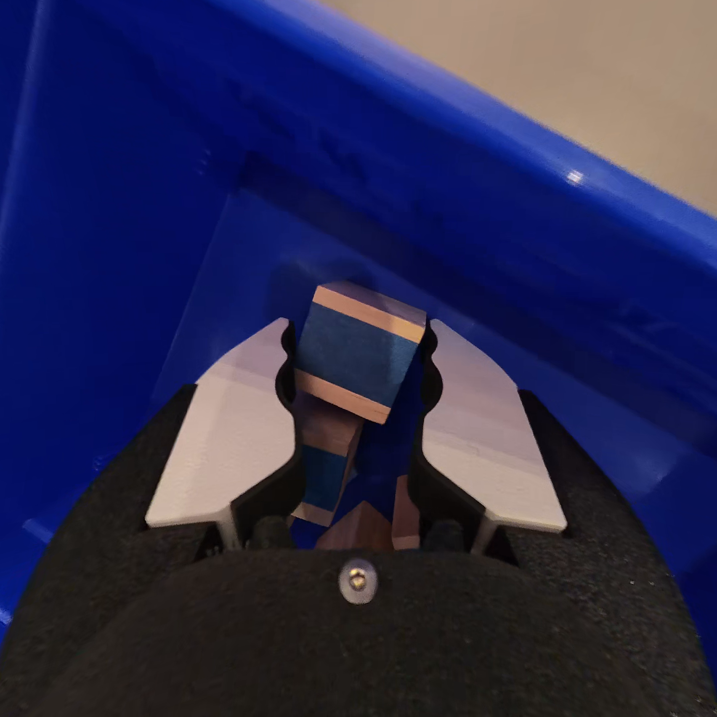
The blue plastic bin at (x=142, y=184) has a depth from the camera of eleven centimetres.
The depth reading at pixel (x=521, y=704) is four centimetres.
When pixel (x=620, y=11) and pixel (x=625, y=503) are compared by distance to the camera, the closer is pixel (x=625, y=503).
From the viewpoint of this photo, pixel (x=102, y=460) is eighteen centimetres away.
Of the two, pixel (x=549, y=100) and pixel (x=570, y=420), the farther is pixel (x=570, y=420).
